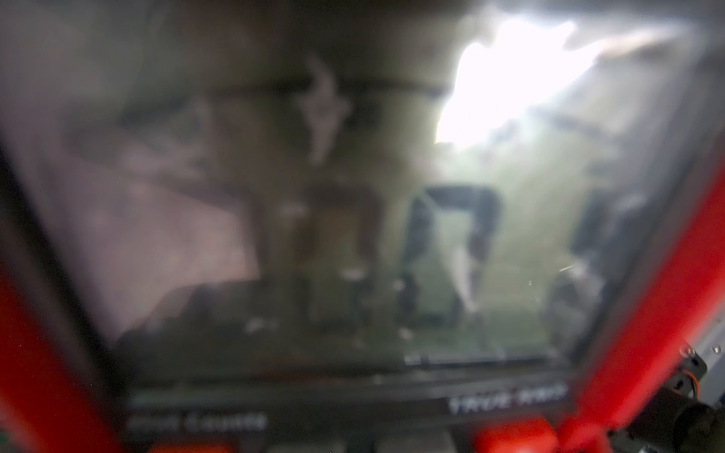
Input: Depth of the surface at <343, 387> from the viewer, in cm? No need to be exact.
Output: About 8 cm.
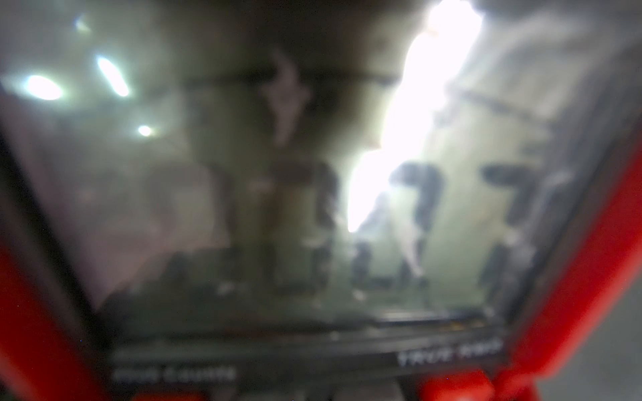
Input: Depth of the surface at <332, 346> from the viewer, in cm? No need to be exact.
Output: About 7 cm.
